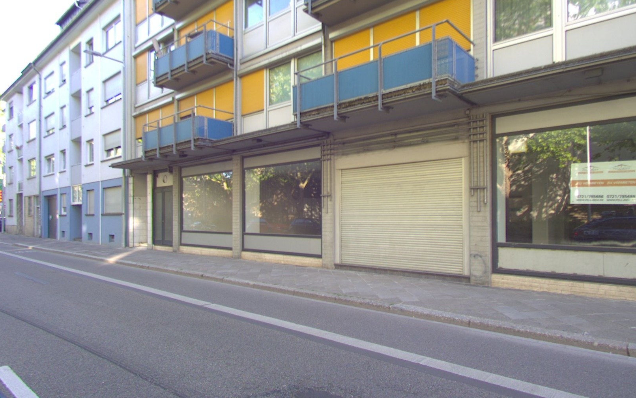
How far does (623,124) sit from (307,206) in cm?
1579

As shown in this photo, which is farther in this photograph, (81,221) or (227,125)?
(81,221)

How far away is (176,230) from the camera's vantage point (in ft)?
51.6

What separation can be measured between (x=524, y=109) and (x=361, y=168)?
3830mm

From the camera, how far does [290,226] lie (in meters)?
20.4

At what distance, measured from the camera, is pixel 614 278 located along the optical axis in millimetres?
6564

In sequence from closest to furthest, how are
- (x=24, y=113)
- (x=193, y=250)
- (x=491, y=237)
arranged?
(x=491, y=237) → (x=193, y=250) → (x=24, y=113)

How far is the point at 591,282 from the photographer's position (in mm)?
6716

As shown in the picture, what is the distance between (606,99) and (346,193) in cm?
568

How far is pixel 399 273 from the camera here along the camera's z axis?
916cm

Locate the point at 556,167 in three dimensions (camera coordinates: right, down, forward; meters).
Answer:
(7.60, -0.97, 12.63)

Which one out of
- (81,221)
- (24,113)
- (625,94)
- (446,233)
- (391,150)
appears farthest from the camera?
(24,113)

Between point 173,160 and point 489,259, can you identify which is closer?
point 489,259

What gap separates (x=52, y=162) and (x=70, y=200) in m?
5.22

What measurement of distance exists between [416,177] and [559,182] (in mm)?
7672

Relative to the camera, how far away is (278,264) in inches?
461

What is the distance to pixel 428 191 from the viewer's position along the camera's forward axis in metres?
8.78

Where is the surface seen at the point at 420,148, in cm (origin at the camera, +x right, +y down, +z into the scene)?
(232, -110, 895)

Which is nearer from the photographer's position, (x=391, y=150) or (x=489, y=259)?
(x=489, y=259)

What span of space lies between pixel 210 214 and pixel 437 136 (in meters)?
11.1

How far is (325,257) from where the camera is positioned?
10516 millimetres

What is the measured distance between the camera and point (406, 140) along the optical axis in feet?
30.2

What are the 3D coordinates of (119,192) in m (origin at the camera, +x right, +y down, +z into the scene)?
(-9.91, -0.31, 19.62)
